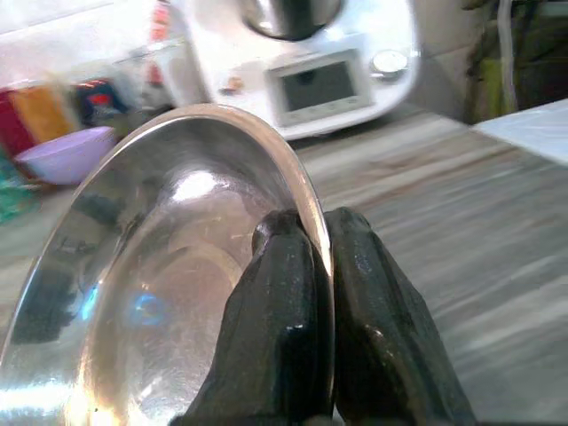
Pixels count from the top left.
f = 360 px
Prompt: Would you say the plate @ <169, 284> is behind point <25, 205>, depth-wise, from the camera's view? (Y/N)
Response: N

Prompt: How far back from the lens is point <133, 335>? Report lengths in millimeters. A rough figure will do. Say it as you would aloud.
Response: One hundred sixty-one millimetres

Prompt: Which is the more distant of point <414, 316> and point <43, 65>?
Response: Point <43, 65>

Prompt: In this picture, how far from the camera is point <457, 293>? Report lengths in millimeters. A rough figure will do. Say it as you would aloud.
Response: One hundred eighty-five millimetres

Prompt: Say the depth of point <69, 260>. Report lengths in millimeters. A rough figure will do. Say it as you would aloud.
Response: One hundred sixty-eight millimetres

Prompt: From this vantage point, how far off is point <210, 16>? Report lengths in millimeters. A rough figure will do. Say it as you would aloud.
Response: Four hundred seventy-two millimetres

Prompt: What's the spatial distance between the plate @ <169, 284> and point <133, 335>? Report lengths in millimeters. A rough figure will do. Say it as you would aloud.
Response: Twenty-nine millimetres

